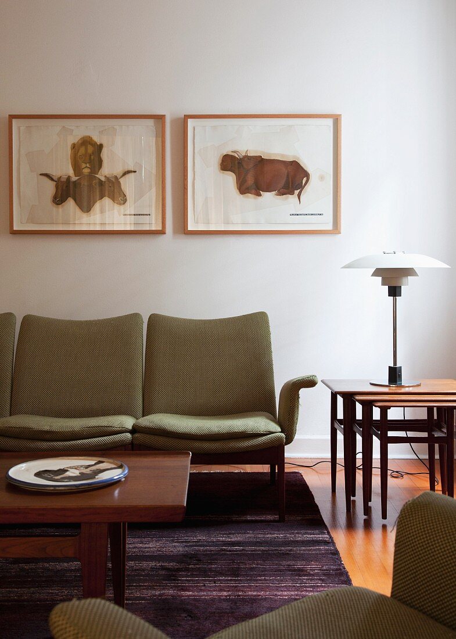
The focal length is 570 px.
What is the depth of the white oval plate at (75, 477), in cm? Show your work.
Opposite edges: (6, 474), (128, 474)
True size ≈ 38.7 cm
Size in the image = 128 − 6 = 122 px
Depth = focal length × true size ÷ size in the image = 570 × 38.7 ÷ 122 = 180.8 cm
